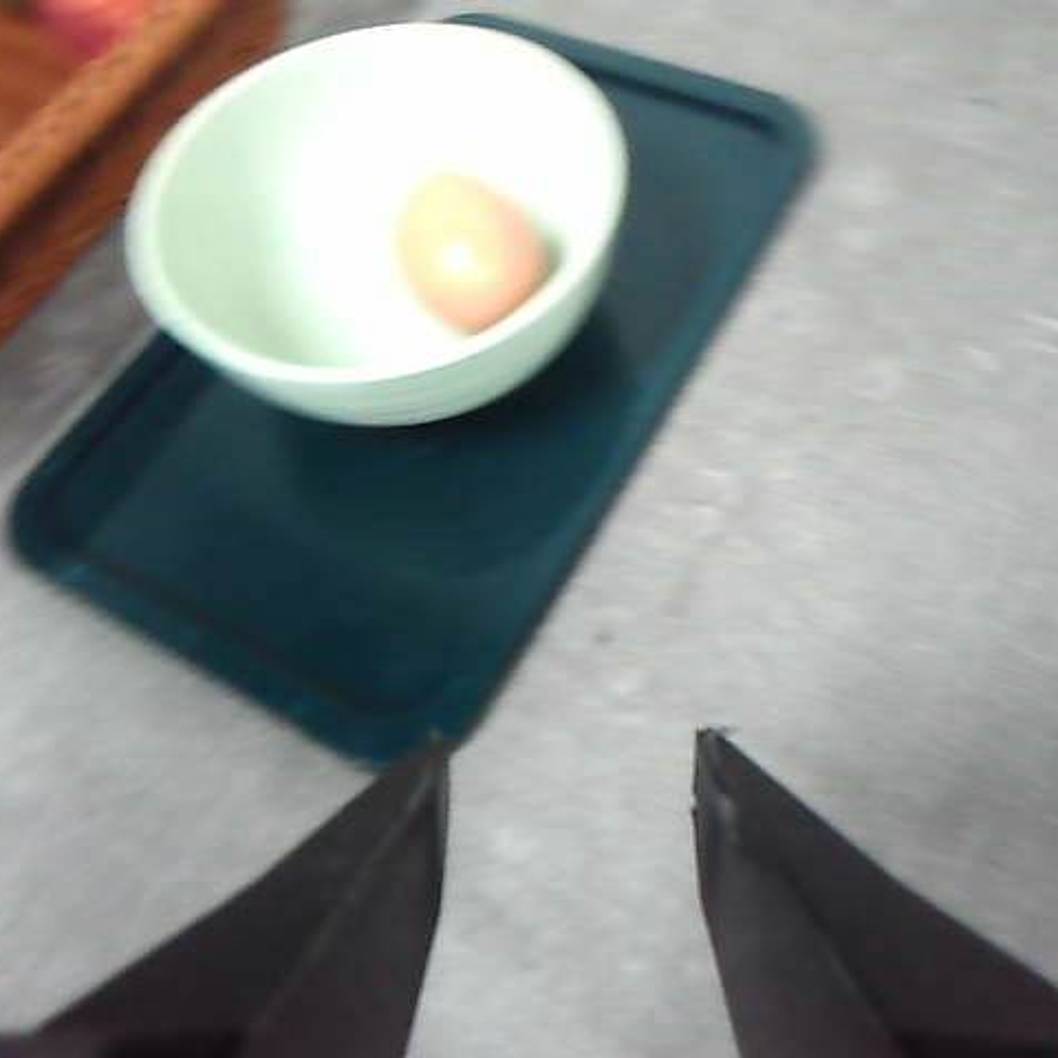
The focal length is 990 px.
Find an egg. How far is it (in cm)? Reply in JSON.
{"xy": [472, 252], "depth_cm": 28.4}
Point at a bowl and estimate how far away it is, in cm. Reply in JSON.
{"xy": [272, 192], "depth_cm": 31.3}
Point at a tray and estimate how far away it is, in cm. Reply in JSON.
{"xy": [355, 574], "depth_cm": 28.5}
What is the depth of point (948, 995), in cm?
7.0
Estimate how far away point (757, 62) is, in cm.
37.2
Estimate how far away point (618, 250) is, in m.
0.333
